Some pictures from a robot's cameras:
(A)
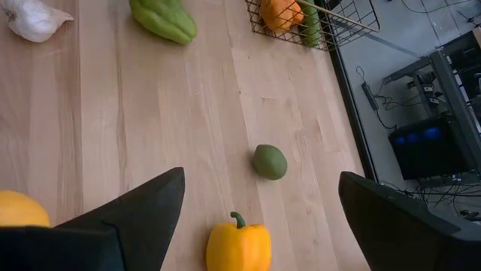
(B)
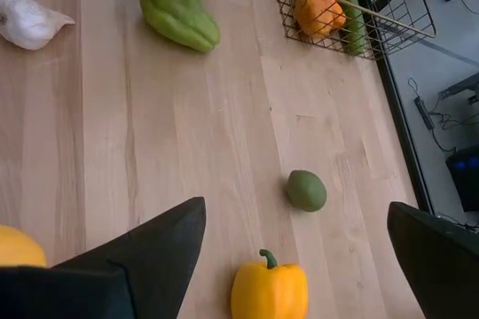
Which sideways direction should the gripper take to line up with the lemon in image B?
left
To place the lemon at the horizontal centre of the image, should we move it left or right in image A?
right
